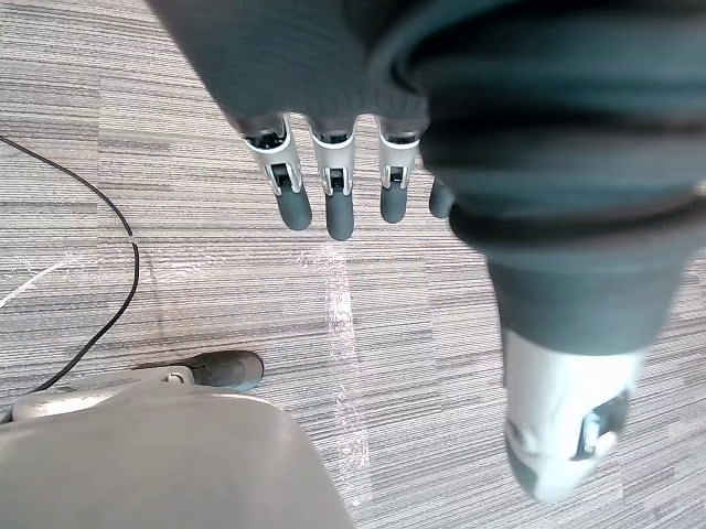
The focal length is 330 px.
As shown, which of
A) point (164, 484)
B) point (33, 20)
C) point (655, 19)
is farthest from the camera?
point (33, 20)

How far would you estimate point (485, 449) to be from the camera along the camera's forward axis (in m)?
0.67

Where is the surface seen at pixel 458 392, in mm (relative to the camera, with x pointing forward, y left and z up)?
(660, -191, -239)

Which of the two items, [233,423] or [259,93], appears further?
[233,423]

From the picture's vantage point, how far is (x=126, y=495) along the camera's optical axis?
14.5cm

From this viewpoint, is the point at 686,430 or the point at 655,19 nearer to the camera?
the point at 655,19

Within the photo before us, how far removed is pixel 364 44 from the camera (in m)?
0.06

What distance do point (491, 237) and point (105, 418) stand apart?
0.705ft

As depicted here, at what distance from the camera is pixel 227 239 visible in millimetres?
538

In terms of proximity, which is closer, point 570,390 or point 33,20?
point 570,390

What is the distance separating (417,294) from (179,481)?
0.53m

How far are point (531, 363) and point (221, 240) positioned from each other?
1.761 feet

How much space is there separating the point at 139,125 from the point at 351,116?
0.58 m

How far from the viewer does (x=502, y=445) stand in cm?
68.6

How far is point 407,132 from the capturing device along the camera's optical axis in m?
0.12

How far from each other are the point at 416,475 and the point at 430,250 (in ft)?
1.39

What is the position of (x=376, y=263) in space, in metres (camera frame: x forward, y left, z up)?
(0.623, -0.027, 0.017)

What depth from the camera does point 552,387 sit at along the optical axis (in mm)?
70

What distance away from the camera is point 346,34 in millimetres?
59

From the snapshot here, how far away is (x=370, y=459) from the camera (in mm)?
584

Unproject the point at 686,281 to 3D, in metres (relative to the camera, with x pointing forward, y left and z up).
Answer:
(1.021, -1.003, -0.029)

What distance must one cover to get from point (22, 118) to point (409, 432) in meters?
0.78

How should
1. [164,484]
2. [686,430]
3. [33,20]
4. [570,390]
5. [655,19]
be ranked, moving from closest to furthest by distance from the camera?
[655,19], [570,390], [164,484], [33,20], [686,430]
